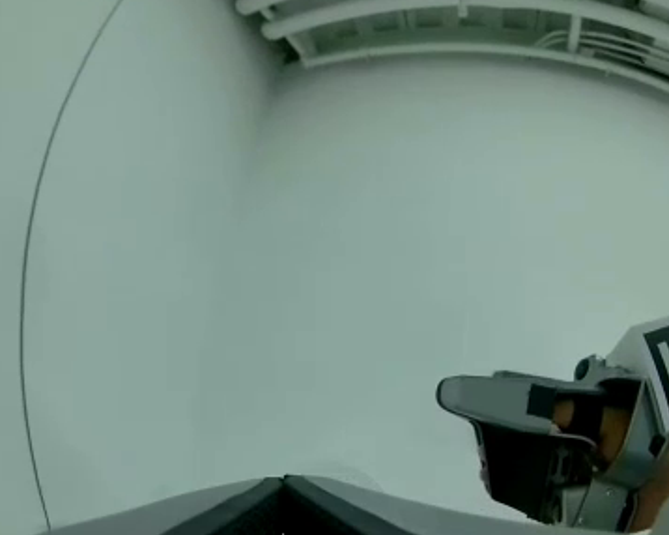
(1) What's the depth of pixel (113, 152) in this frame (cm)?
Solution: 70.5 centimeters.
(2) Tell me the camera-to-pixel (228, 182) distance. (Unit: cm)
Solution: Maybe 125.9 centimeters.
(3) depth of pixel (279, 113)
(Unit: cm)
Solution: 152.5 centimeters from the camera.
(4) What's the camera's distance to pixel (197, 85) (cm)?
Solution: Maybe 103.4 centimeters.
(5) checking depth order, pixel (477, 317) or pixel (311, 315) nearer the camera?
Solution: Pixel (477, 317) is the nearer one.
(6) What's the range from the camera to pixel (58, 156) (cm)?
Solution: It's roughly 54.2 centimeters from the lens.
